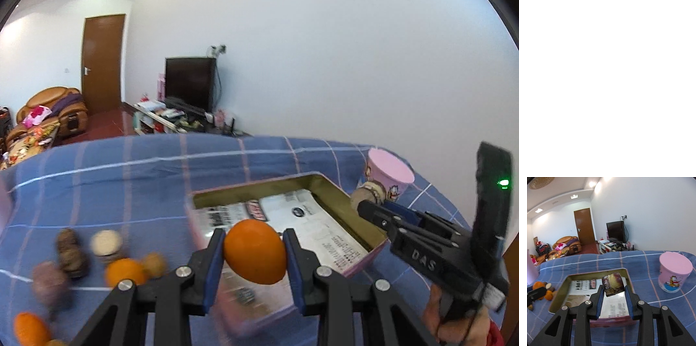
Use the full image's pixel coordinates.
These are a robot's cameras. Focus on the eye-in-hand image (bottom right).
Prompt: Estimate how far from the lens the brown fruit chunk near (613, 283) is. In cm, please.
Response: about 10.9 cm

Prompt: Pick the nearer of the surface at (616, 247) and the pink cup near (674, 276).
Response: the pink cup near (674, 276)

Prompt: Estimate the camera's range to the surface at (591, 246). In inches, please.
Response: about 151.3 in

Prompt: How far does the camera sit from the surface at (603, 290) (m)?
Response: about 0.108 m

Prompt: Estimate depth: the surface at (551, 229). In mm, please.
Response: about 3065 mm

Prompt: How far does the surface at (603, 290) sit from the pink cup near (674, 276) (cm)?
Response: about 15.7 cm

